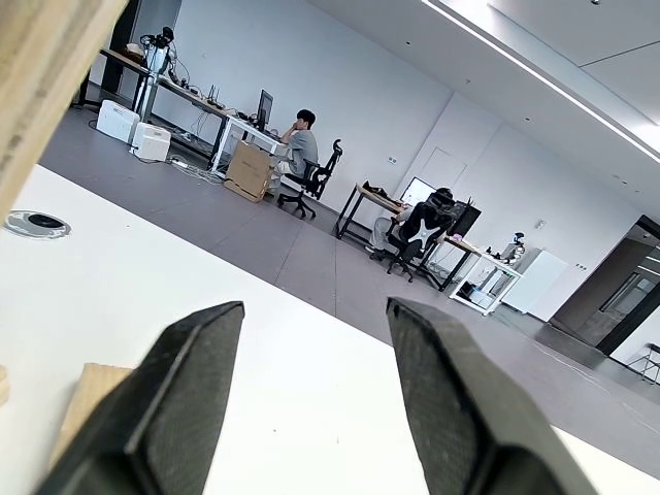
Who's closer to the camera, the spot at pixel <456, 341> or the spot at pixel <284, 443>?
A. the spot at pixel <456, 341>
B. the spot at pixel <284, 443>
A.
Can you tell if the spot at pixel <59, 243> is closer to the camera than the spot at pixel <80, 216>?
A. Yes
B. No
A.
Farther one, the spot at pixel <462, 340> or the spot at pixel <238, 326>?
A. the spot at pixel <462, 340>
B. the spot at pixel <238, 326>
B.
